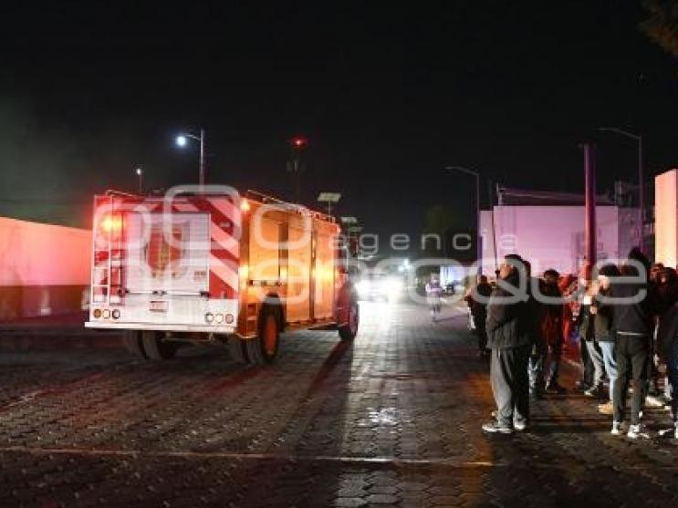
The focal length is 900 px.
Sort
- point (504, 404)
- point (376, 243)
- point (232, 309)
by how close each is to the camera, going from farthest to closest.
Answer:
point (376, 243) → point (232, 309) → point (504, 404)

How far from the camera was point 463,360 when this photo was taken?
17565 mm

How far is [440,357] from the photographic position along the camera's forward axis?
1840cm

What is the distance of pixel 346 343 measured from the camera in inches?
856

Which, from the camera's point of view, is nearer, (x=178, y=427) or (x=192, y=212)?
(x=178, y=427)

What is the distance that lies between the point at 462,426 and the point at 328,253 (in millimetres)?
10956

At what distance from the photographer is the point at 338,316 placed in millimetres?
21551

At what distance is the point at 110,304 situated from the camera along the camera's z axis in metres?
15.7

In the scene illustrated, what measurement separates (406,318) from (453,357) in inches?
625

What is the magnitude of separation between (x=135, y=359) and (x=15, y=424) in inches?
278

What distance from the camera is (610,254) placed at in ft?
174

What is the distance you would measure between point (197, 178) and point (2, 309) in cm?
1155

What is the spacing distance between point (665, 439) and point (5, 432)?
6859mm

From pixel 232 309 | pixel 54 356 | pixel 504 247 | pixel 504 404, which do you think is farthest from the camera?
pixel 504 247

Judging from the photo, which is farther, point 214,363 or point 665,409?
point 214,363

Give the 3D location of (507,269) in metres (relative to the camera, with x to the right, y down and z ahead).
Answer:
(1.85, 0.17, 9.80)

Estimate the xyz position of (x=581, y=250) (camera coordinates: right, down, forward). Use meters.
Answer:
(13.84, -0.21, 51.06)

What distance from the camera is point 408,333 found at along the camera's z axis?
25.7 metres

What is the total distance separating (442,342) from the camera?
22.4m

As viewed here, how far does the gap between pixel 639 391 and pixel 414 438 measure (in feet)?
7.74

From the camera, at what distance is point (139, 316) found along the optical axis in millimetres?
15597

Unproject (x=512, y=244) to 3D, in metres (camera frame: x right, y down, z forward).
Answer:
(10.17, -0.54, 52.58)

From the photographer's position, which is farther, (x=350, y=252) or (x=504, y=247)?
(x=504, y=247)
